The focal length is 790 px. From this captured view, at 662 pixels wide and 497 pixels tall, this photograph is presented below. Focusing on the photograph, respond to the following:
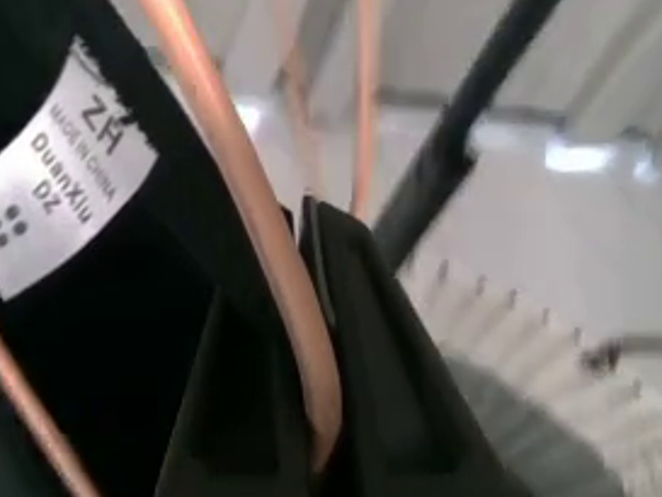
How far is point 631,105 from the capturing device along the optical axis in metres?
1.519

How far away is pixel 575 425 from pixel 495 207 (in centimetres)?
62.0

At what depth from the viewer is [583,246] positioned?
4.882 feet

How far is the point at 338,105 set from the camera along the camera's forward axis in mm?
1412

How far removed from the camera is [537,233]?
1.474m

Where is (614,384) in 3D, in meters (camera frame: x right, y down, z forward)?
(0.281, 0.137, 0.832)

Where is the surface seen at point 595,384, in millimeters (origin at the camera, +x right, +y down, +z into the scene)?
(267, 140, 848)

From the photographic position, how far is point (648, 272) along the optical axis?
4.928 feet

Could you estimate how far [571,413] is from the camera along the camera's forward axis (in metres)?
0.909

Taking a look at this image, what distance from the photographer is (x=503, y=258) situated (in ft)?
4.671

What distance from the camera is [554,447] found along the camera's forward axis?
96.4 cm

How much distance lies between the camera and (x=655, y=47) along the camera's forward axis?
54.28 inches

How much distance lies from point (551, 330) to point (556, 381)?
83 mm

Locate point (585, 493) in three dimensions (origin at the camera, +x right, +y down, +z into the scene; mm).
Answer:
(293, 286, 961)
